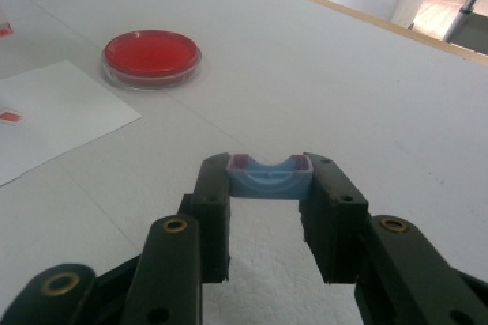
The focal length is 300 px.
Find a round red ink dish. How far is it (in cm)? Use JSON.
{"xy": [151, 57], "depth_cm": 24.1}
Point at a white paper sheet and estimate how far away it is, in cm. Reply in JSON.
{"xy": [70, 110], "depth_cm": 20.4}
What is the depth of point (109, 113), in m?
0.206
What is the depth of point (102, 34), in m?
0.287
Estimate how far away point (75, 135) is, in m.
0.188
